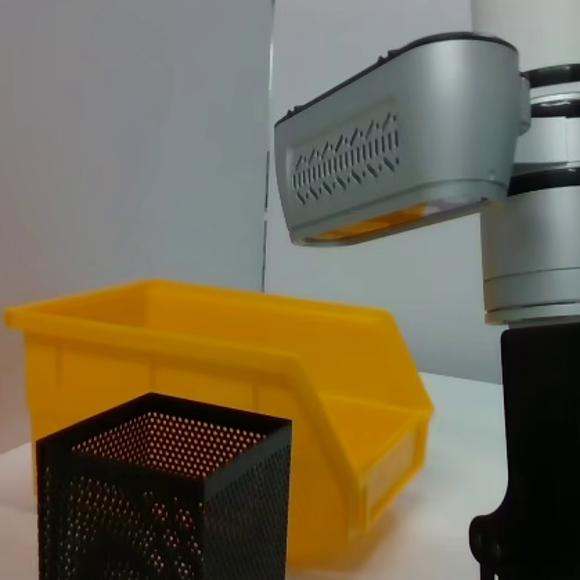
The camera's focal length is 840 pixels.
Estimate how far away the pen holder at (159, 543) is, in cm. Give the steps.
Physical size: about 9.6 cm
Opposite edges: (38, 523), (287, 523)
Apparent size = 287 - 38 = 249 px
Distance from the camera = focal length * physical size / apparent size = 840 * 9.6 / 249 = 32.4 cm
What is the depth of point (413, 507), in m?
0.531
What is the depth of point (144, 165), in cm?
69.9
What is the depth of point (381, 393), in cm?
53.4
